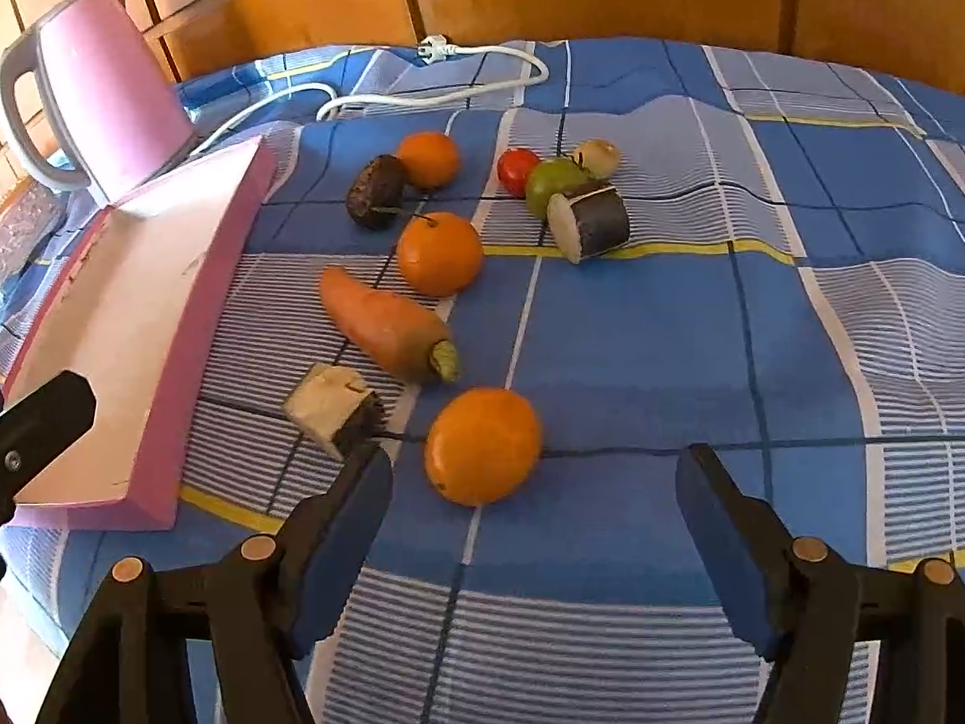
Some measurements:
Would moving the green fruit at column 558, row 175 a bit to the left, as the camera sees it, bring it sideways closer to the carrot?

yes

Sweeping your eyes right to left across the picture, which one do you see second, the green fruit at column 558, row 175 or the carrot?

the carrot

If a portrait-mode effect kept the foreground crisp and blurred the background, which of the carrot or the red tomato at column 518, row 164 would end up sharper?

the carrot

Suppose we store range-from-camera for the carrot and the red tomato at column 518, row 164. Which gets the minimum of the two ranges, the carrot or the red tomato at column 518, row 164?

the carrot

